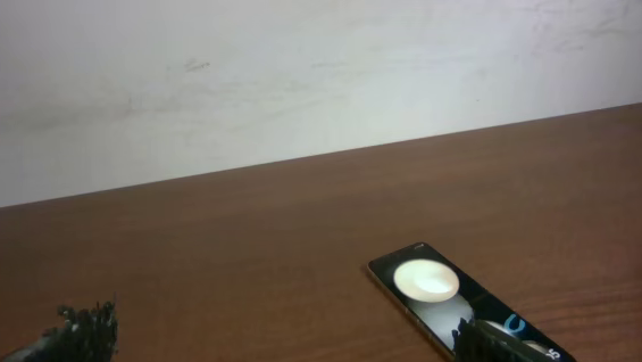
TCP to the phone at (x=442, y=296) along tool axis (centimeters):
17.9
the phone at (x=442, y=296) left/right of gripper:
right
